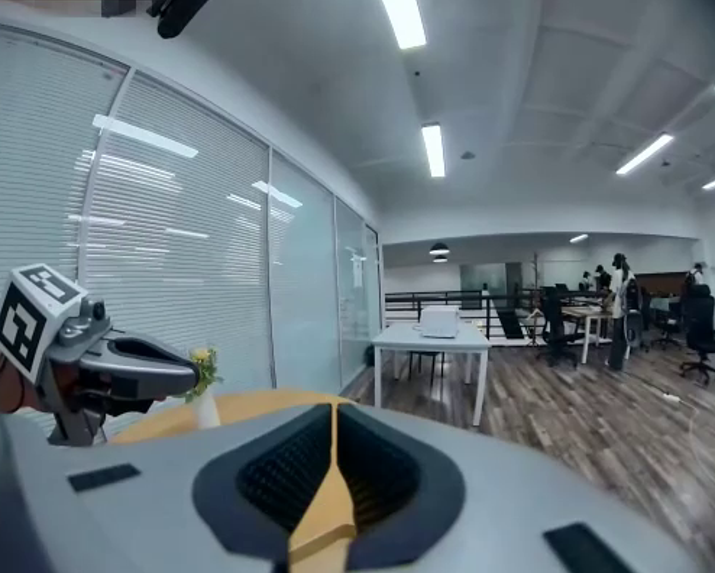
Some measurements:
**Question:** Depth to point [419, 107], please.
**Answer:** 2.6 m

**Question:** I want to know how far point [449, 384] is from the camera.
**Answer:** 2.5 m

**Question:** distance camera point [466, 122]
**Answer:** 2.8 m

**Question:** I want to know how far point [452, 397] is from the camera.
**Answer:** 2.2 m

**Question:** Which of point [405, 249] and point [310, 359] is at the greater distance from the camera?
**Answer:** Point [405, 249]

